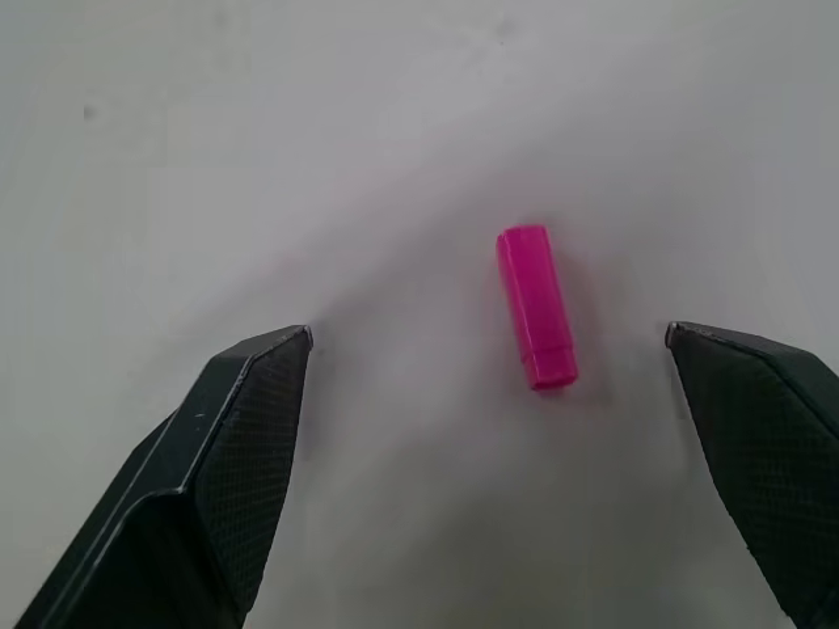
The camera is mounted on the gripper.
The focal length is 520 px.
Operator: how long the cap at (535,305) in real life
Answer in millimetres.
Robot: 33
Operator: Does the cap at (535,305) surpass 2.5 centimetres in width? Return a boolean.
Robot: False
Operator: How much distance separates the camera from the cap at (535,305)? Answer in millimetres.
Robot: 99
